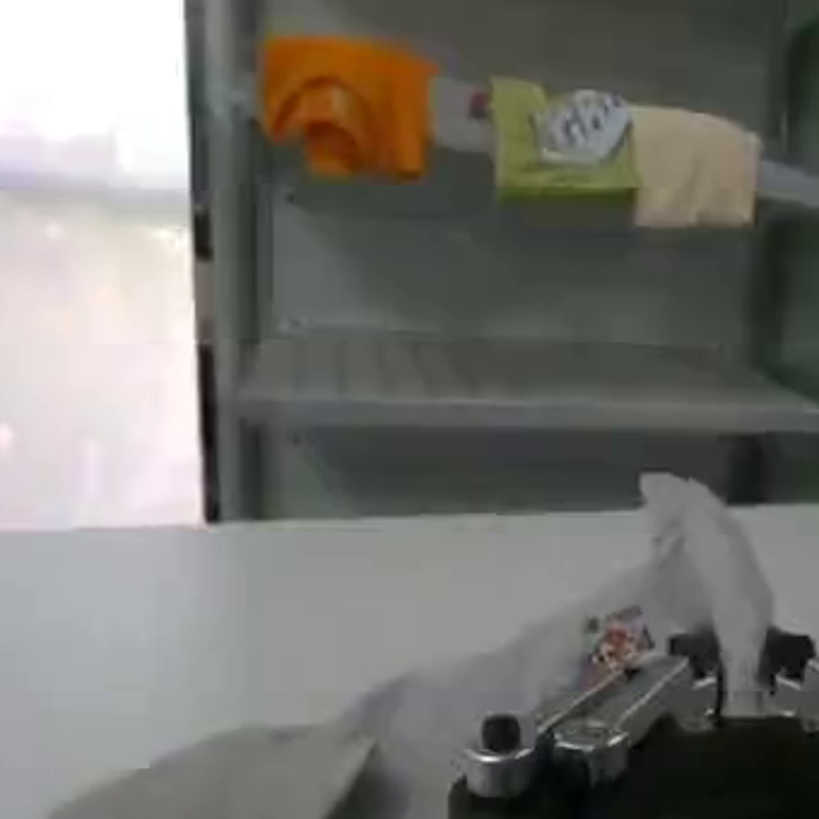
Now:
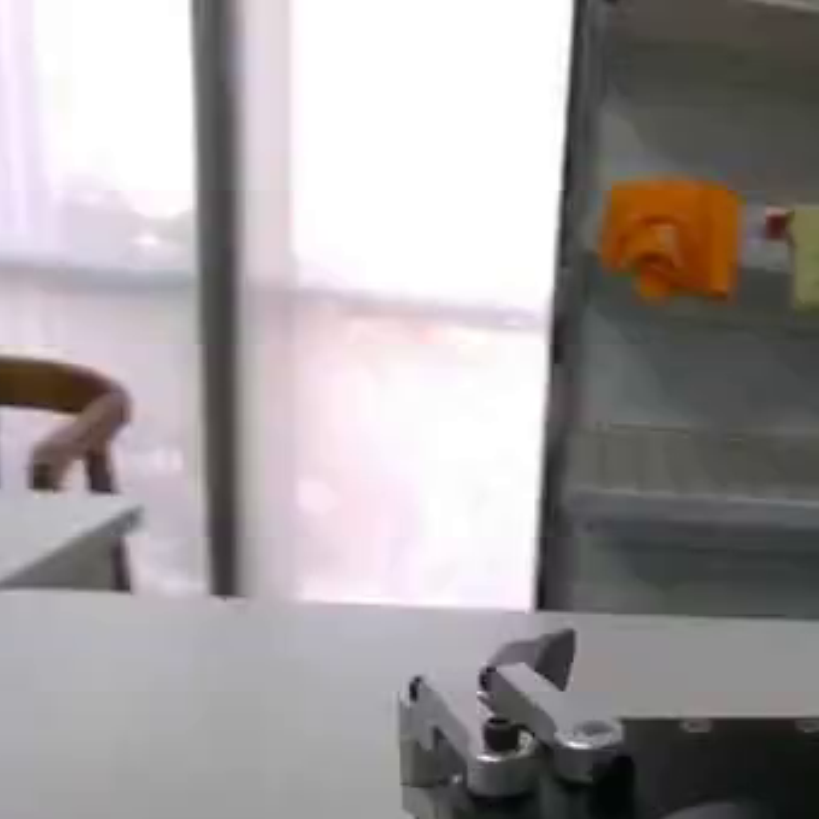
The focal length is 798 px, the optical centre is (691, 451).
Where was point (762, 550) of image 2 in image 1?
[491, 456]
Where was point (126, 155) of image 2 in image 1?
out of view
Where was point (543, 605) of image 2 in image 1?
[218, 528]
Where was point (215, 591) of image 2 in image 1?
out of view
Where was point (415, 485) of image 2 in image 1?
[68, 402]
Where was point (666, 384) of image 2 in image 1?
[372, 280]
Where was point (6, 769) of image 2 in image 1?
out of view
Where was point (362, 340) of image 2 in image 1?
out of view
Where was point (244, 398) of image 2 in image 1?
out of view
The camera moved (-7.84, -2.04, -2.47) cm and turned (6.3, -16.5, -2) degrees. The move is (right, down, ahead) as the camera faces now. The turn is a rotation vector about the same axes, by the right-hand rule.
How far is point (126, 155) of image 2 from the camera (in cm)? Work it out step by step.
Same point in image 1: out of view, so can't triangulate
Depth by eye ≈ 154.0 cm
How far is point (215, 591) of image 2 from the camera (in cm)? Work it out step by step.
Same point in image 1: out of view, so can't triangulate
Depth by eye ≈ 171.6 cm
